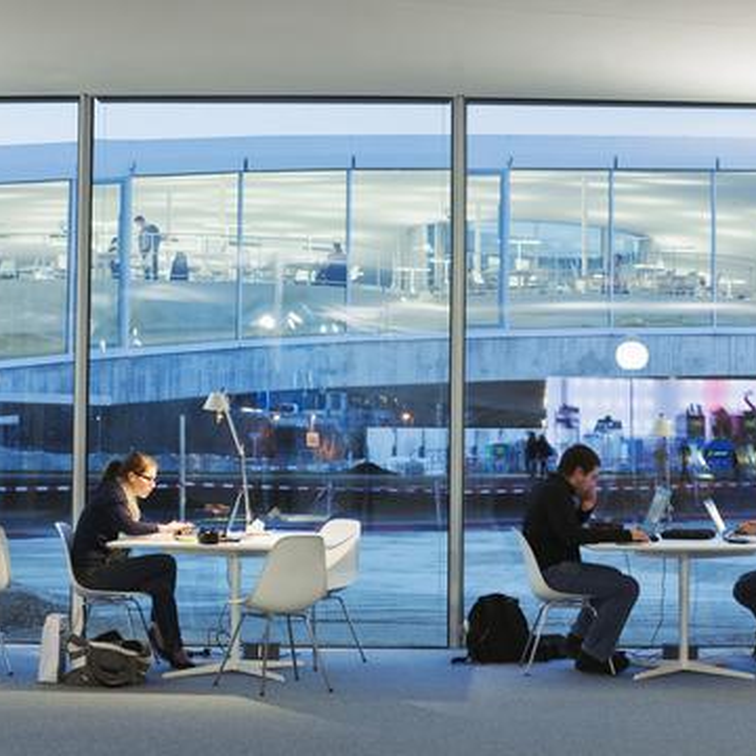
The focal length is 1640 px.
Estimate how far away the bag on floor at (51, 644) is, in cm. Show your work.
Opposite edges: (55, 612), (49, 684)
Actual size ≈ 33.0 cm
Apparent size = √((55 − 49)² + (684 − 612)²) = 72 px
Depth = focal length × actual size ÷ apparent size = 1640 × 33.0 ÷ 72 = 751.7 cm
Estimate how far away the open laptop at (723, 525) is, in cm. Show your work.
Opposite edges: (703, 500), (746, 542)
Actual size ≈ 31.1 cm
Apparent size = √((746 − 703)² + (542 − 500)²) = 60 px
Depth = focal length × actual size ÷ apparent size = 1640 × 31.1 ÷ 60 = 850.1 cm
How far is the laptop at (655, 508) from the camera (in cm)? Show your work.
Opposite edges: (666, 485), (650, 535)
Actual size ≈ 27.0 cm
Apparent size = √((666 − 650)² + (535 − 485)²) = 52 px
Depth = focal length × actual size ÷ apparent size = 1640 × 27.0 ÷ 52 = 851.5 cm
